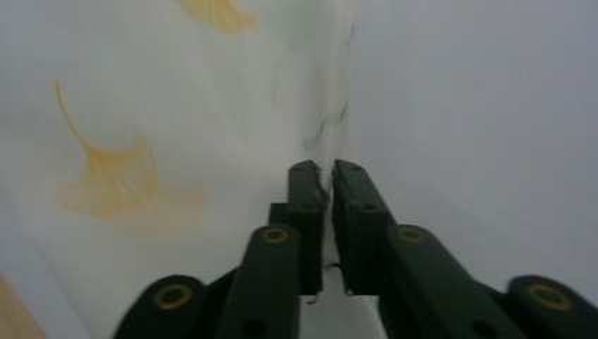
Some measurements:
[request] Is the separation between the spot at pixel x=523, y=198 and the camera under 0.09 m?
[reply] No
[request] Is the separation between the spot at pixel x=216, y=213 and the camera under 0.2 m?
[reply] Yes
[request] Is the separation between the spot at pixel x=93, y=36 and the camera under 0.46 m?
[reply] Yes
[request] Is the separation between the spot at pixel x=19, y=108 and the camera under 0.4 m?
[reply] Yes
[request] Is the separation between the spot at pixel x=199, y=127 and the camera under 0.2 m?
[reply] Yes
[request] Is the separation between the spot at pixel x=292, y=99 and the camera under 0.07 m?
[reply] No
